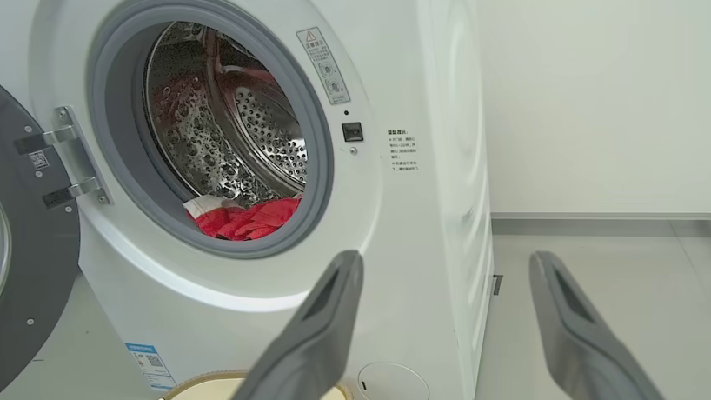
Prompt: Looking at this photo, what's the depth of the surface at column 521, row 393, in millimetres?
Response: 631 millimetres from the camera.

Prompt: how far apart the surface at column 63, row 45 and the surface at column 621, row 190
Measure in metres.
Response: Close to 1.012 metres.

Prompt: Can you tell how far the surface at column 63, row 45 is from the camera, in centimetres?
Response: Somewhere near 57.2 centimetres.

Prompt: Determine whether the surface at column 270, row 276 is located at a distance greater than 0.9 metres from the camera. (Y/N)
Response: N

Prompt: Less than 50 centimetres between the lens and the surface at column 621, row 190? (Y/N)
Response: N

